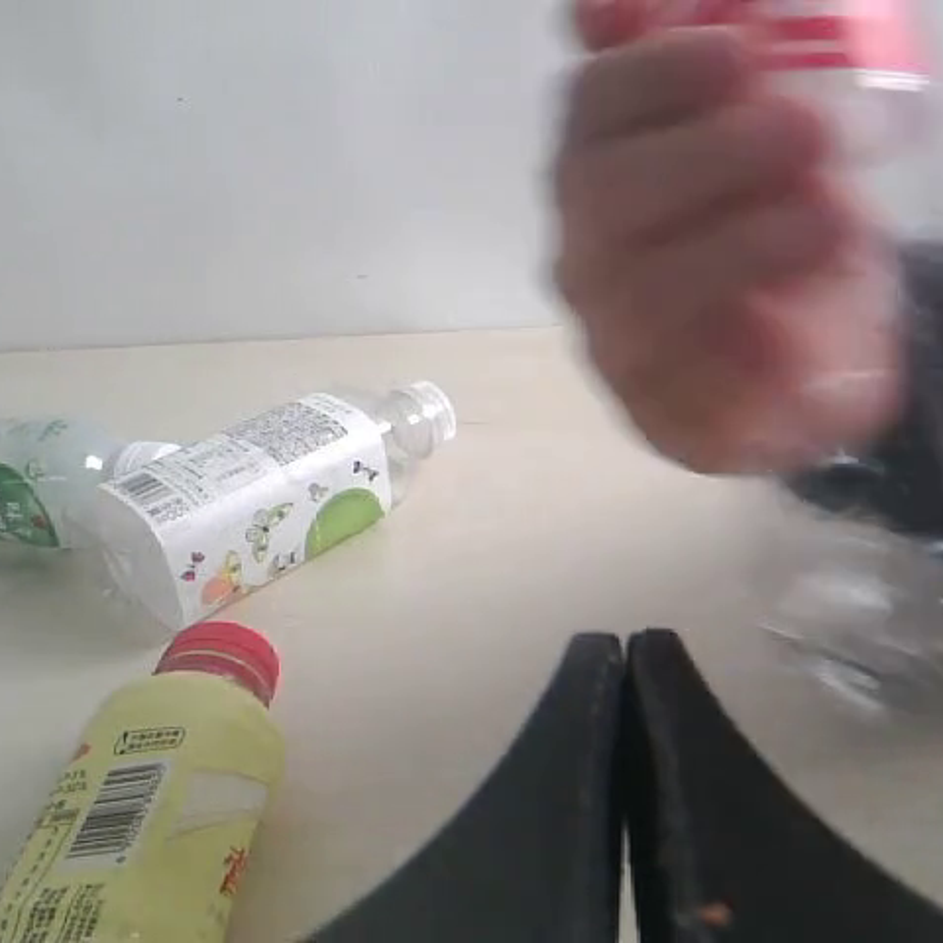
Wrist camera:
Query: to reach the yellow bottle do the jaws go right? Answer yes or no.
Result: No
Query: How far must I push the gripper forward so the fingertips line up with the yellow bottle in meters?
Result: In the pointing direction, the distance still to close between the jaws and the yellow bottle is 0.103 meters.
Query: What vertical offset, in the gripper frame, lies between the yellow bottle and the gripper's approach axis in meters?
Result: In the tool frame, the yellow bottle's up/down displacement from the approach line is 0.118 meters down.
